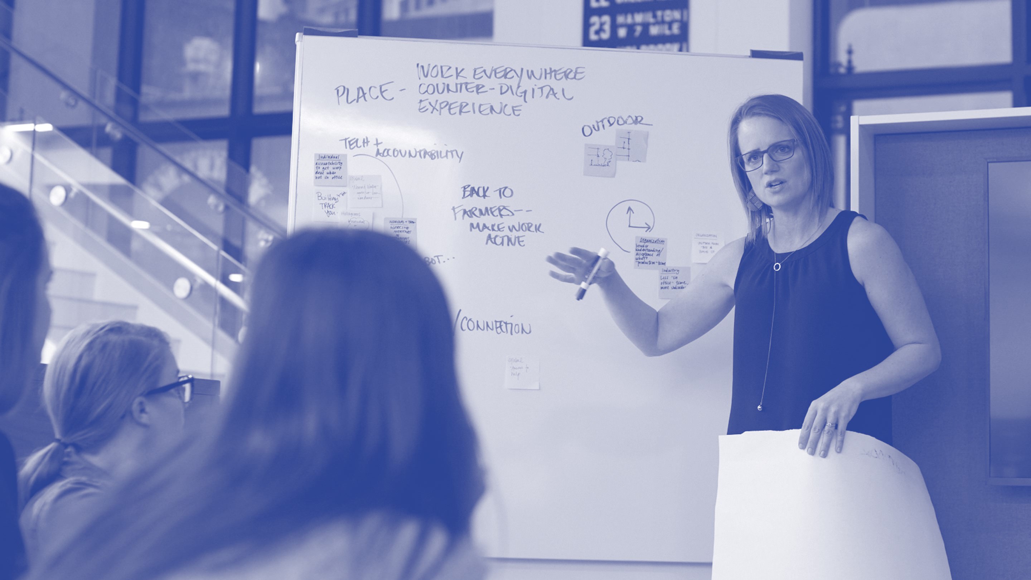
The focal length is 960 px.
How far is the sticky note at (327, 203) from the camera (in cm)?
250.4
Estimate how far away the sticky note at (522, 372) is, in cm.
246.9
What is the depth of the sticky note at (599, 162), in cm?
252.5
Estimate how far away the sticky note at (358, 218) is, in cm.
250.4
